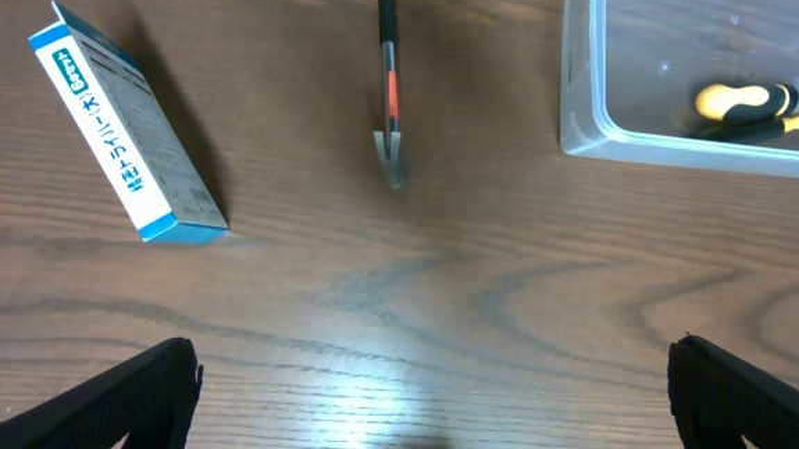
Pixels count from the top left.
- tool-frame move to the blue-and-white box at (97, 78): left: 20 cm; up: 2 cm; forward: 18 cm
- claw tip to the yellow-and-black screwdriver at (752, 103) distance: 36 cm
